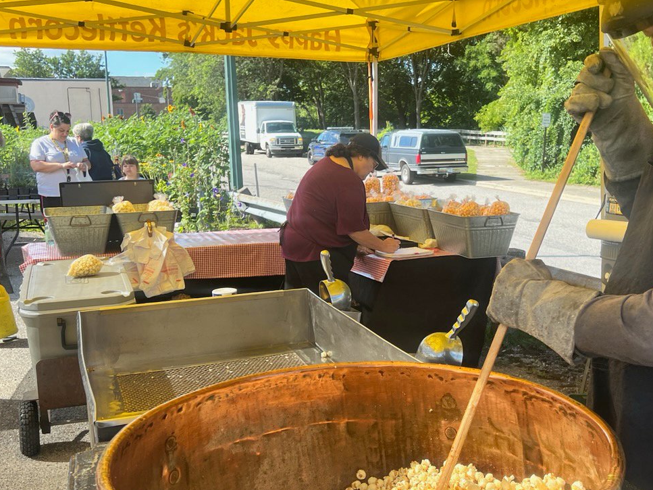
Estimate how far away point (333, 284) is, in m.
2.980
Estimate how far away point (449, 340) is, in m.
2.096
